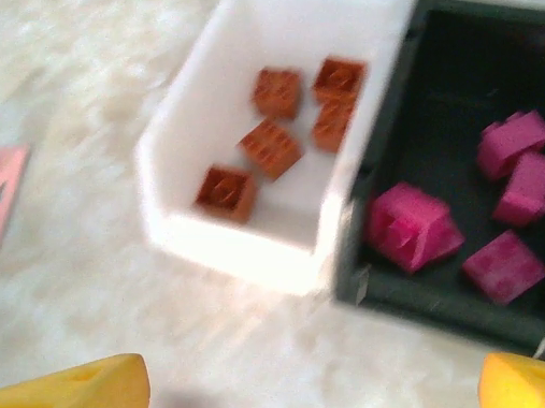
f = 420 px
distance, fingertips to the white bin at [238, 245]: 6.1 in.
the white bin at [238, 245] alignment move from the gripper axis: Left by 1.7 in / down by 1.9 in.
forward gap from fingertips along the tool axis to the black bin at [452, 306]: 4.0 in.
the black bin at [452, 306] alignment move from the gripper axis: Right by 2.7 in / down by 2.4 in.
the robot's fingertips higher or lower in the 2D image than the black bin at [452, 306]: Lower.
